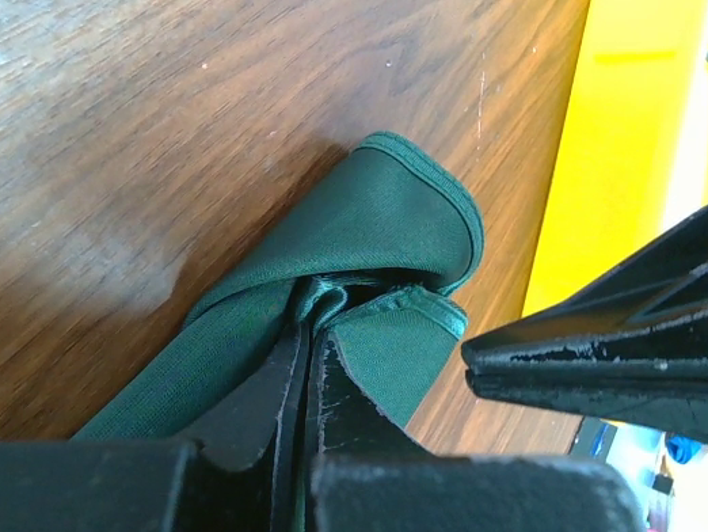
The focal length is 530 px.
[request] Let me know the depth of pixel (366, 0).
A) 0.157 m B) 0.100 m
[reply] A)
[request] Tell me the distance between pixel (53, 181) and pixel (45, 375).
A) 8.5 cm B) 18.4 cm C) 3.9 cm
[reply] C)
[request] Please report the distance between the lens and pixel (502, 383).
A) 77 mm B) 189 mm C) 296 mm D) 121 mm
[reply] D)
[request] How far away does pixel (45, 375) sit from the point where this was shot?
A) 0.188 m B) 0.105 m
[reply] B)
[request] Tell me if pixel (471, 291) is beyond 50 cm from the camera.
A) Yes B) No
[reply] B)
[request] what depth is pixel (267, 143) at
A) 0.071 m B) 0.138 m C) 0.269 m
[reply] B)
